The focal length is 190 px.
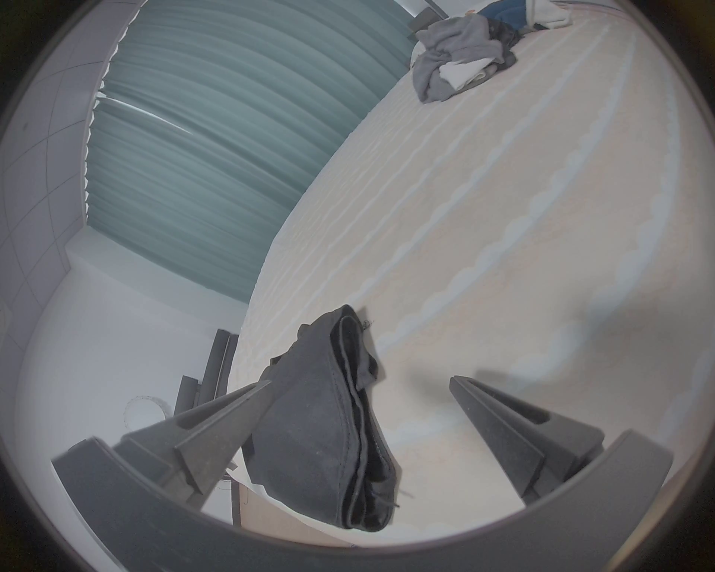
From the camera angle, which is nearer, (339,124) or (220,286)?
(339,124)

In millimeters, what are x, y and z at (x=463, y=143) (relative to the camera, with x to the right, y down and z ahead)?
(130, -175, 184)

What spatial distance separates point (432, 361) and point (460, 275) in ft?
0.22

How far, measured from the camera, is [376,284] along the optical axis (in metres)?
0.21

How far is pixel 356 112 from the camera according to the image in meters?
1.10

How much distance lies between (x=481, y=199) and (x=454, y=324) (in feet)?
0.37

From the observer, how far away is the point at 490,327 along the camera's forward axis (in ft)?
0.34

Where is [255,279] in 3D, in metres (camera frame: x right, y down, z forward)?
(-1.185, -0.078, 2.096)

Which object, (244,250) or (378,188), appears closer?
(378,188)

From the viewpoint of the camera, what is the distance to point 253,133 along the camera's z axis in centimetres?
110.0

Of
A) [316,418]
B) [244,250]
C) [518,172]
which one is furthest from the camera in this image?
[244,250]

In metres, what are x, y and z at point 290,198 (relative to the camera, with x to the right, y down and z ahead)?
(-0.570, -0.751, 1.526)

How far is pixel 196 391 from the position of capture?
1.42 m

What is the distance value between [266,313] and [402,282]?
51.9 cm

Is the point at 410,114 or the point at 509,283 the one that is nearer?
the point at 509,283

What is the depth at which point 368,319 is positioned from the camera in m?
0.20

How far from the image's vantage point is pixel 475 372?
10.0 cm

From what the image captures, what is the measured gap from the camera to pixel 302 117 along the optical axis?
3.557 feet

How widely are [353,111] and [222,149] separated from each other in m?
1.05

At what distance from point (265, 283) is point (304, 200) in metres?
0.55

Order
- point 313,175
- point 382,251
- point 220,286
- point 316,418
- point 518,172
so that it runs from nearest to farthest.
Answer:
point 518,172 → point 316,418 → point 382,251 → point 313,175 → point 220,286

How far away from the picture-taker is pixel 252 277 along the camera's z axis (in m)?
2.07

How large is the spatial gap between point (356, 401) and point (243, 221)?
1.92 metres
